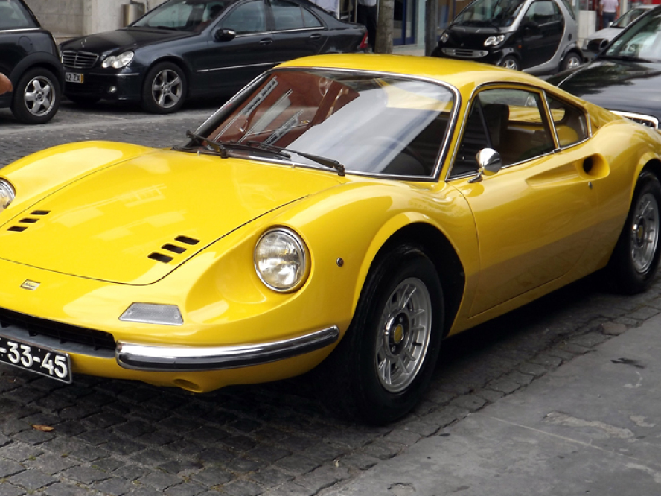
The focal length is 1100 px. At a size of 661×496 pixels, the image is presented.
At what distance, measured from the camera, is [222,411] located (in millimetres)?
4425

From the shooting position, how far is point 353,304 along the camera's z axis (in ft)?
13.2

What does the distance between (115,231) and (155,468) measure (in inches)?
36.6

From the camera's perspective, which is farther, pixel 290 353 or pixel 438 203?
pixel 438 203

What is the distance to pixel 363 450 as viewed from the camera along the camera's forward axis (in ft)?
13.5

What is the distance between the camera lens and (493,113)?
5264mm

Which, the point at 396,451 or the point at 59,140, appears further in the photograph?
the point at 59,140

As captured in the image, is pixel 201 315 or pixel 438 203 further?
pixel 438 203

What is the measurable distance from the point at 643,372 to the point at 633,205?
50.7 inches

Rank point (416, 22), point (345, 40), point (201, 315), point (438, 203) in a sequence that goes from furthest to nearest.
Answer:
point (416, 22) → point (345, 40) → point (438, 203) → point (201, 315)

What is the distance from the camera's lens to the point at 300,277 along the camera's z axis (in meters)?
3.90

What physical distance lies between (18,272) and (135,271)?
50 cm

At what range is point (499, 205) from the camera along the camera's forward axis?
4.88 meters

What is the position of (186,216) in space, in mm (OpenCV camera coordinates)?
(-558, -122, 4235)

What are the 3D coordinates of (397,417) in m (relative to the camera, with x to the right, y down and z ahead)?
(0.26, 0.66, 4.35)

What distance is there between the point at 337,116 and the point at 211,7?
10279 mm

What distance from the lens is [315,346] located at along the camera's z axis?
3900 mm

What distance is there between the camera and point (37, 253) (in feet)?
13.7

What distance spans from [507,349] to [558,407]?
803 millimetres

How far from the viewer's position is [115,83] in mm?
13356

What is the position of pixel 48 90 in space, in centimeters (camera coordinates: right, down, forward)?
(-328, -183, 1263)

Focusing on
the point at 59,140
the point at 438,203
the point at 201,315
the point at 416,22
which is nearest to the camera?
the point at 201,315

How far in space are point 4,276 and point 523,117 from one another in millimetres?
2696
